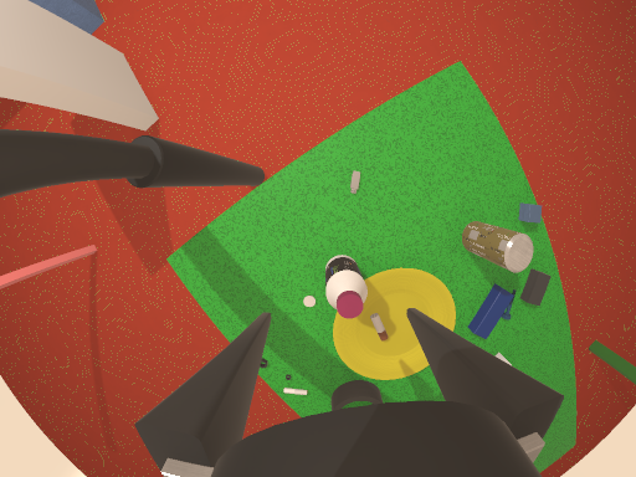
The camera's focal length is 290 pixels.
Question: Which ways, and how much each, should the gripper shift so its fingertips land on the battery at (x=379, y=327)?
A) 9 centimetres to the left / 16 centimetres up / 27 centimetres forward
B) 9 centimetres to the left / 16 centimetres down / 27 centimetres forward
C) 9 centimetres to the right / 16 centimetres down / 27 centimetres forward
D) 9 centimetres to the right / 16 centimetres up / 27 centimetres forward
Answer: C

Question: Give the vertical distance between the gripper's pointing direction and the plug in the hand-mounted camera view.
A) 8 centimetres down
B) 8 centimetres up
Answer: B

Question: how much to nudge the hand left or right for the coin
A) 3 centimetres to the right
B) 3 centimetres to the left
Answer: B

